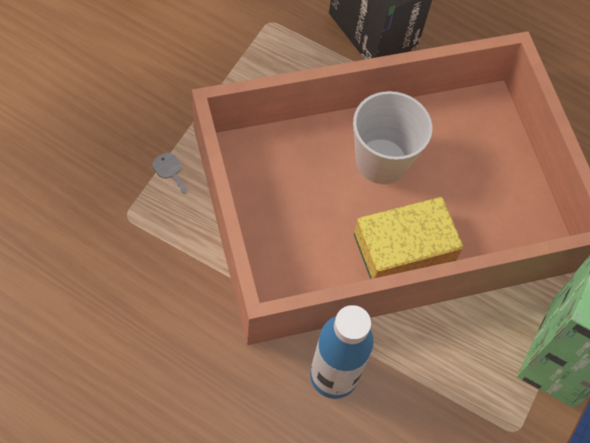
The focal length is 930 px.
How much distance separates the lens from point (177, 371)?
915 millimetres

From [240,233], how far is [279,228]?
0.09 m

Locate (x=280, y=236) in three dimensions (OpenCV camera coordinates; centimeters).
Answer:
(-1.5, 1.6, 98.3)

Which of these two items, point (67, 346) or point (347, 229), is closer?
point (67, 346)

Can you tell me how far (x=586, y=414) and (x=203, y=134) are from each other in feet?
3.97

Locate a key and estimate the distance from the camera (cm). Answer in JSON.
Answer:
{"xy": [169, 168], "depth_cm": 101.0}

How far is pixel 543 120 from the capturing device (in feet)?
3.33

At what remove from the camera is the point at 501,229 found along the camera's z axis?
1.00 metres

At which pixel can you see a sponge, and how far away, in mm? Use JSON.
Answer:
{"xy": [407, 238], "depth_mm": 951}

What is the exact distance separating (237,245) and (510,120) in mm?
375

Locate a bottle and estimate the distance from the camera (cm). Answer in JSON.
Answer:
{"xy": [342, 353], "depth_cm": 80.9}

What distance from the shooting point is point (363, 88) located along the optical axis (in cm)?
103.0

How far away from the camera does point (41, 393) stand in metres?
0.90

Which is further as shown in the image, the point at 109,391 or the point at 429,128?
the point at 429,128

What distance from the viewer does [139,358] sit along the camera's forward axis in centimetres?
91.8

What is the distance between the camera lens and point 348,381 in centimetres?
86.4

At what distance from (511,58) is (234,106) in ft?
1.05

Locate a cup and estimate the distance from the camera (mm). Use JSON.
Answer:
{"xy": [389, 135], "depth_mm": 1033}

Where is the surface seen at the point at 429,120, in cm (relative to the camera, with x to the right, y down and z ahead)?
(14.0, -10.6, 97.1)

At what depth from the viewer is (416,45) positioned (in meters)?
1.10

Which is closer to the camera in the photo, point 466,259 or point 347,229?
point 466,259
